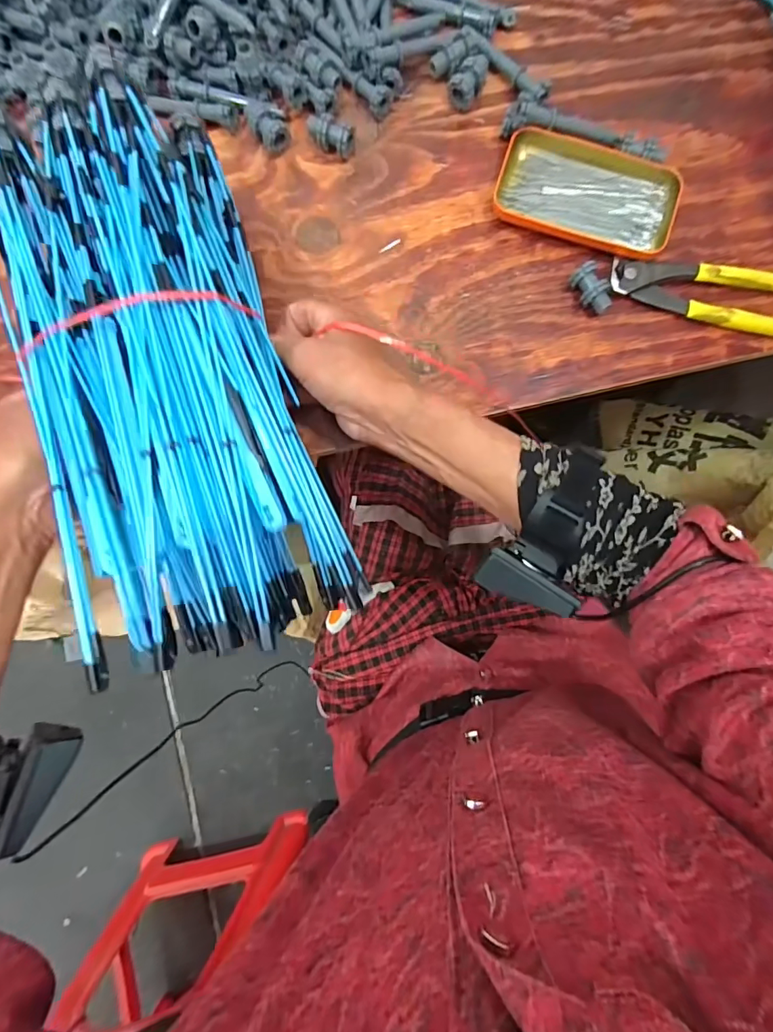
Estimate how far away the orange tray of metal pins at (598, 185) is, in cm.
38.6
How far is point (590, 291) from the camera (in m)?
0.371
